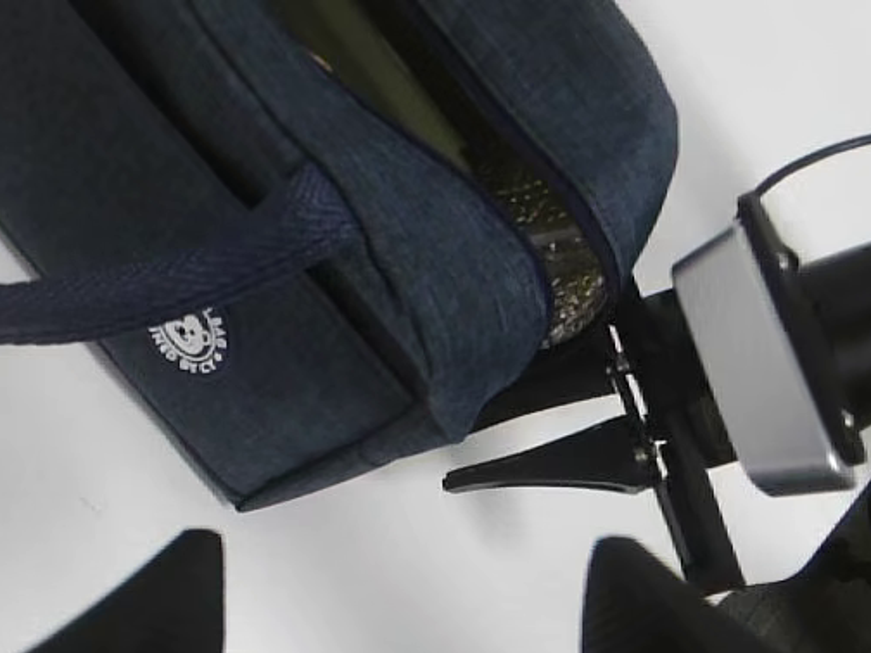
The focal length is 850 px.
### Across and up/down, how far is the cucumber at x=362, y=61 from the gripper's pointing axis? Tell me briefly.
Move 1.6 cm left and 7.2 cm up.

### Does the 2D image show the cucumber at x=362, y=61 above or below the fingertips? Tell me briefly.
In the 2D image, the cucumber at x=362, y=61 is above the fingertips.

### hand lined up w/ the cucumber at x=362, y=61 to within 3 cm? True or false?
false

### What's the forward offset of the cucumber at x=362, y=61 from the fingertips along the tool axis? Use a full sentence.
For the fingertips to be even with the cucumber at x=362, y=61, the arm must advance 22.6 cm.

